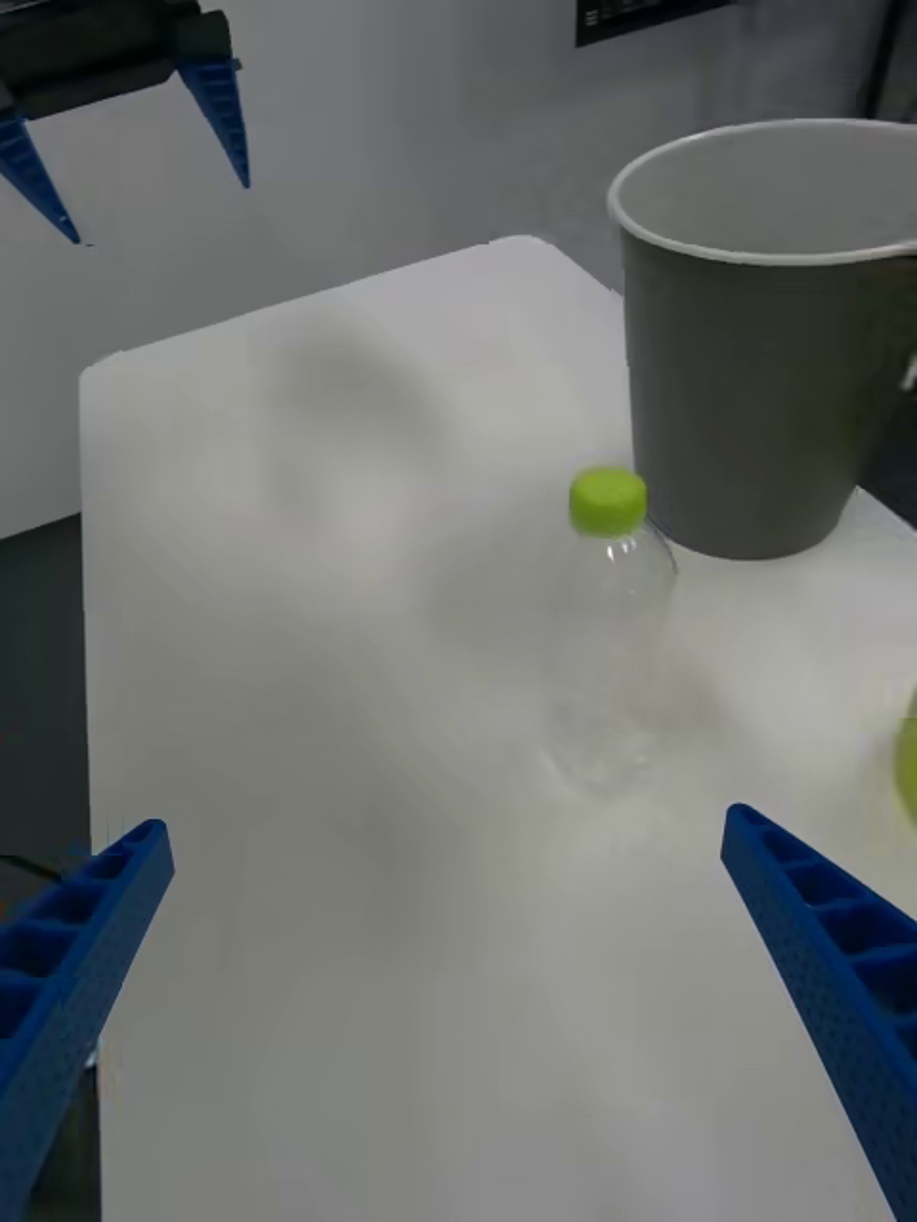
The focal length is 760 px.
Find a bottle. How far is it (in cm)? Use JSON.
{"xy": [616, 583], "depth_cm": 31.8}
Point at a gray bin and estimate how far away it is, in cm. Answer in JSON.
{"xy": [772, 316], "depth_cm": 39.1}
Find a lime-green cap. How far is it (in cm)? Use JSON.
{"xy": [606, 503], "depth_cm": 30.0}
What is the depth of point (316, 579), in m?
0.596
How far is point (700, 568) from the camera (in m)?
0.550
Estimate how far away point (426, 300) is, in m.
0.893
